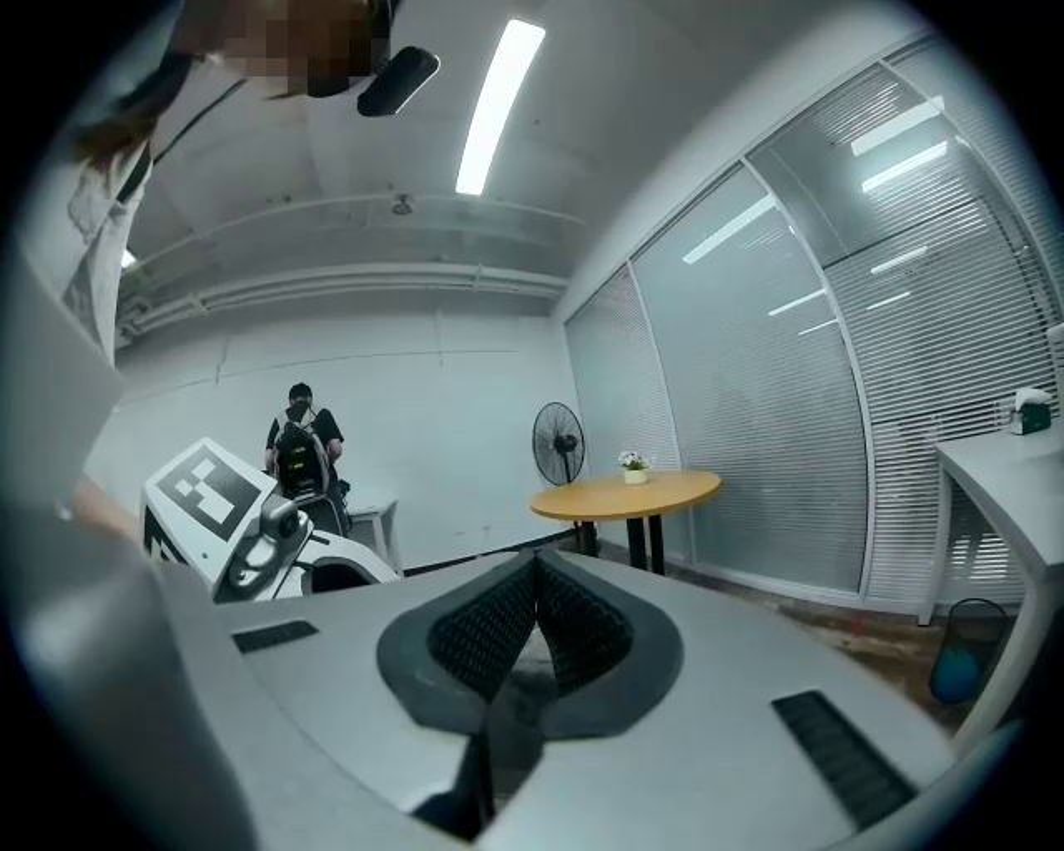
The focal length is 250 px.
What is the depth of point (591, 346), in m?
2.381
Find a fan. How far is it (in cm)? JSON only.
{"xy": [556, 432], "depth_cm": 239.3}
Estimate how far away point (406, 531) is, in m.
2.084
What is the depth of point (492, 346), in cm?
265.1
